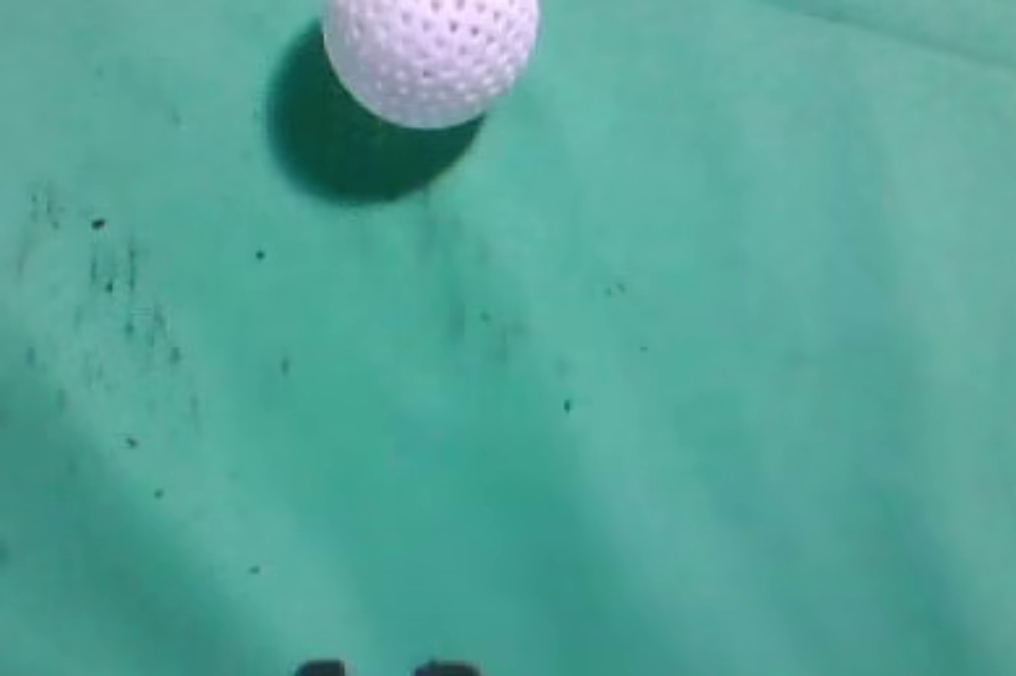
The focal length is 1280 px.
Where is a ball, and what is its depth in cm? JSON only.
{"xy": [429, 6], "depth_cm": 22.6}
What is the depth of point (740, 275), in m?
0.255
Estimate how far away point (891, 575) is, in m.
0.248
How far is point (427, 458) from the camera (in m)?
0.252
